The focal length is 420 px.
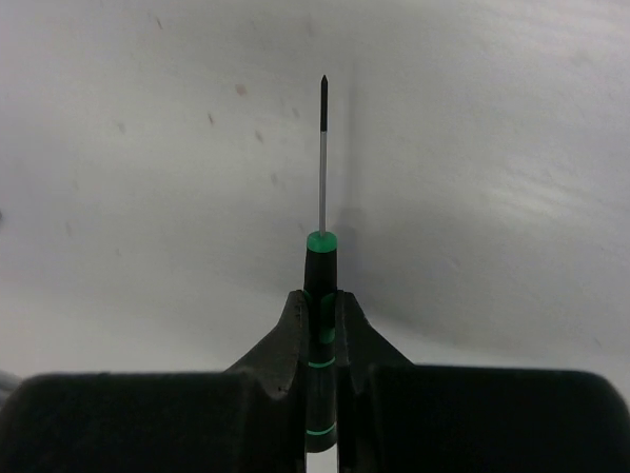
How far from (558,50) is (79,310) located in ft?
0.748

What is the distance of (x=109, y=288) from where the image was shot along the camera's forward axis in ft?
0.647

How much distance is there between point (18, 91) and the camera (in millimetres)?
164

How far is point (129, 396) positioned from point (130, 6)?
0.148 metres

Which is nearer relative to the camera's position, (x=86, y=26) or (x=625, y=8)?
(x=625, y=8)

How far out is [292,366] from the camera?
8.2 centimetres

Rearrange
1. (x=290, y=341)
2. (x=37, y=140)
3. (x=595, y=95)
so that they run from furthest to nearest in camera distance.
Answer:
1. (x=37, y=140)
2. (x=595, y=95)
3. (x=290, y=341)

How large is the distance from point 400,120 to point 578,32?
0.055 metres

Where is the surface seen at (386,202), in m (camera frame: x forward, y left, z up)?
(0.148, -0.026, 0.012)

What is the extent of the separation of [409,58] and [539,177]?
0.057m

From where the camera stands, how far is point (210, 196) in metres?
0.164

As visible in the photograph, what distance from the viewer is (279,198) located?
157mm

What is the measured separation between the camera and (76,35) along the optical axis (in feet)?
0.489

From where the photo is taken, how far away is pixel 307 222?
0.159m

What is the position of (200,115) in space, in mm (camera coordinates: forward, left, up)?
(151, 41, 44)

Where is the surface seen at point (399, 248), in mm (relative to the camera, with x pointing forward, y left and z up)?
(155, -32, -4)

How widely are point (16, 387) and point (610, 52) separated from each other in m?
0.327

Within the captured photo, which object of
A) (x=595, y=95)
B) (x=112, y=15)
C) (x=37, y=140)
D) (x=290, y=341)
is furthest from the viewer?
(x=37, y=140)

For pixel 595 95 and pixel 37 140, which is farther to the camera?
pixel 37 140

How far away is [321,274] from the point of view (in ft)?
0.459

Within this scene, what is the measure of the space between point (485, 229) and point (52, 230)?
0.185 m

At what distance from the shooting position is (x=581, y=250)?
140 millimetres
